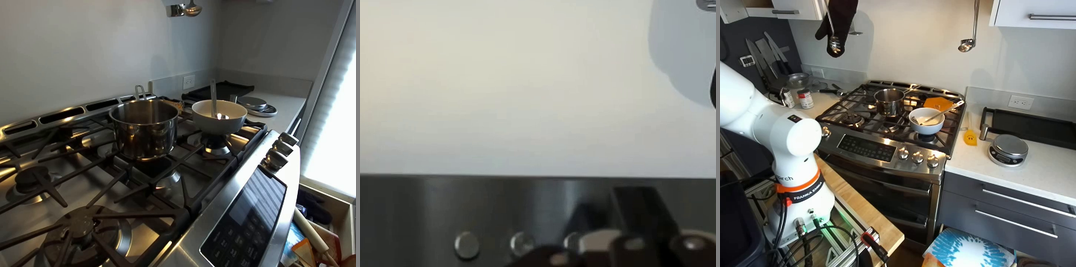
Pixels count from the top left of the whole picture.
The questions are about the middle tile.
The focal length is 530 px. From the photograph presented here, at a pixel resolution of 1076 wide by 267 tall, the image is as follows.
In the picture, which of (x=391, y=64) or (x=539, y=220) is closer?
(x=539, y=220)

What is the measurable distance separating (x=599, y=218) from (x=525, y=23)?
23.22 inches

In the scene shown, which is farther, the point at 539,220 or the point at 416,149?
the point at 416,149

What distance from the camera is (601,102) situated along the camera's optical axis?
737 mm

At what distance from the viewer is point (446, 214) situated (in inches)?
6.85

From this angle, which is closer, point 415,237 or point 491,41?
point 415,237

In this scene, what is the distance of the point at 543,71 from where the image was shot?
0.733 metres

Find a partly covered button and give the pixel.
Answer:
(572, 242)

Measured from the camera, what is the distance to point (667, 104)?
0.755 meters

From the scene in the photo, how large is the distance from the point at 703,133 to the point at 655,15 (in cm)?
18.7

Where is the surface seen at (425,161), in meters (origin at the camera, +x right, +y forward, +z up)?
(-0.144, 0.672, -0.036)

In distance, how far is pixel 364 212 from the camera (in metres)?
0.169

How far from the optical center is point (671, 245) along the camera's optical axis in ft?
0.415

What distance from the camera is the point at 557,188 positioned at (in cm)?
18.5

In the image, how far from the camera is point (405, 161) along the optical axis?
2.191ft

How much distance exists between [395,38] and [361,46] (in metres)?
0.044

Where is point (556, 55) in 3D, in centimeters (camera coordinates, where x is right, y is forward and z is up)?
(2.6, 74.1, 10.7)

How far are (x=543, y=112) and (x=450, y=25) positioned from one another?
0.171 metres
